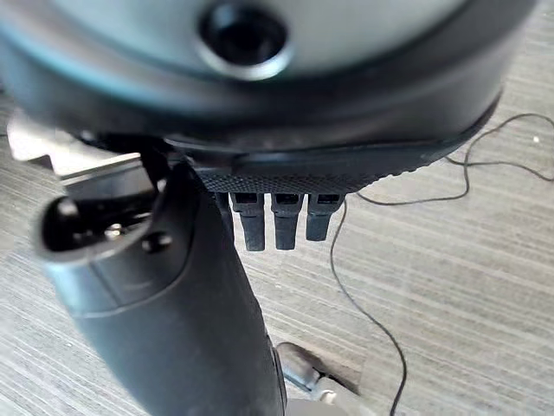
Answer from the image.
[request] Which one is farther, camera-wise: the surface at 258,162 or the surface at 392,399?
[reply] The surface at 392,399 is deeper.
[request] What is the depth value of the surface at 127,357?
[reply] It's about 5 cm away.
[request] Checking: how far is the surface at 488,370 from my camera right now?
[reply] It's about 52 cm away.
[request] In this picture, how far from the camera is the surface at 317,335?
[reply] 60 cm.
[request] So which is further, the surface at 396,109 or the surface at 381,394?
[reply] The surface at 381,394 is deeper.
